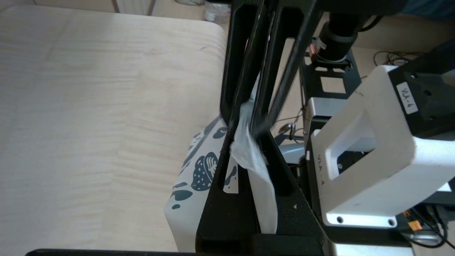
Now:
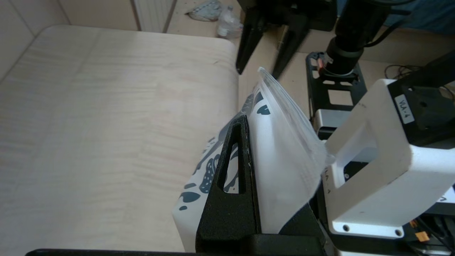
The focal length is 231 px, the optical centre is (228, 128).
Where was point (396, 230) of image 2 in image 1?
[389, 220]
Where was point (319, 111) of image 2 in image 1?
[311, 99]
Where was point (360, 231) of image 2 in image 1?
[354, 222]
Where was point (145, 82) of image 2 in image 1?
[124, 70]
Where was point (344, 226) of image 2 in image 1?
[338, 217]
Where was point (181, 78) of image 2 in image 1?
[164, 65]
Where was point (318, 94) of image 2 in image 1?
[310, 82]
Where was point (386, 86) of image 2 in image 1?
[387, 73]
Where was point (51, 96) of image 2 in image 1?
[15, 87]
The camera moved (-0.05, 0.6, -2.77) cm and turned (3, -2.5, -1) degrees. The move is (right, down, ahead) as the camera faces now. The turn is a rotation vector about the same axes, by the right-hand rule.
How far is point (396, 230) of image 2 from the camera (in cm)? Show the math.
In image 1: (389, 220)
Lens distortion: small
Corrected for the turn = (389, 220) rotated by (-3, 2.5, 1) degrees = (407, 241)
Parallax in x = 407 − 396 = 11 px
Pixels from centre = 407 − 228 = 179 px
Depth = (focal length × move right − pixels from centre × move ahead) / parallax = (231 × (-0.05) − 179 × (-2.77)) / 11 = (-11.55 − (-495.83)) / 11 = 484.28 / 11 = 44.0 cm
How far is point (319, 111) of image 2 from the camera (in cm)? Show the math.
In image 1: (311, 99)
Lens distortion: small
Corrected for the turn = (311, 99) rotated by (-3, 2.5, 1) degrees = (323, 112)
Parallax in x = 323 − 319 = 4 px, too small to triangulate
Estimated depth ≈ 57.4 cm
